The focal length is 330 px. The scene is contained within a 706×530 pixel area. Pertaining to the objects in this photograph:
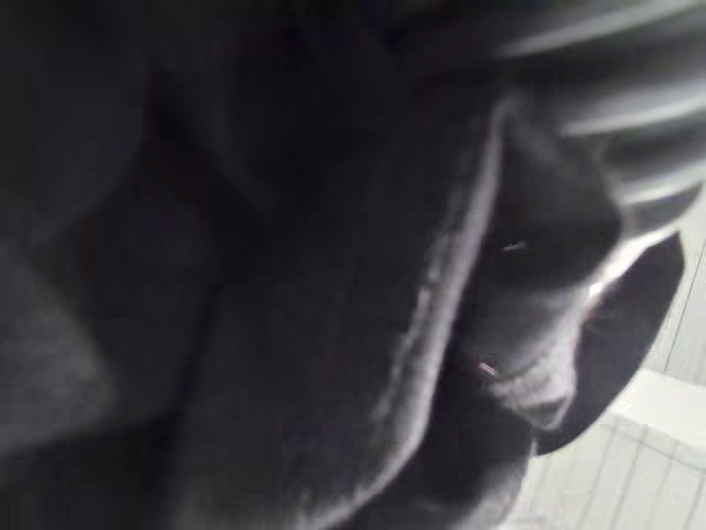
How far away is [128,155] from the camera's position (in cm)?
6.0

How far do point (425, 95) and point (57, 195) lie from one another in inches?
2.45

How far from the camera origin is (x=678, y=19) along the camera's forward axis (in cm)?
6.5

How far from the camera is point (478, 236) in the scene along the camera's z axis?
0.179 feet

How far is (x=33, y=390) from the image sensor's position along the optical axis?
1.98 inches

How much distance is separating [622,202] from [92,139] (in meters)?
0.09

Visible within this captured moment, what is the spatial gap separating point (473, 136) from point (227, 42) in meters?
0.04

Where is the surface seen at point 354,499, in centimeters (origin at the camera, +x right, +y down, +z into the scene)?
(-0.1, 3.5, 5.2)

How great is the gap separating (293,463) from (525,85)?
0.07 m

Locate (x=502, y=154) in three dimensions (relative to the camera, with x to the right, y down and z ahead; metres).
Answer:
(0.023, -0.020, 0.054)

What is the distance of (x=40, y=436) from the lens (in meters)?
0.05

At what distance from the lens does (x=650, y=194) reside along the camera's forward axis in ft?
0.20

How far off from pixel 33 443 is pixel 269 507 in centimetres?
3.6

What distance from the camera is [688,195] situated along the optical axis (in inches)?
2.43

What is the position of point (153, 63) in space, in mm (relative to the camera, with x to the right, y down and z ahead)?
(-36, -36, 58)

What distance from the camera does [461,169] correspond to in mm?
52

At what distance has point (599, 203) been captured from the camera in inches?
2.33

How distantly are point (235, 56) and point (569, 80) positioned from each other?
0.05m
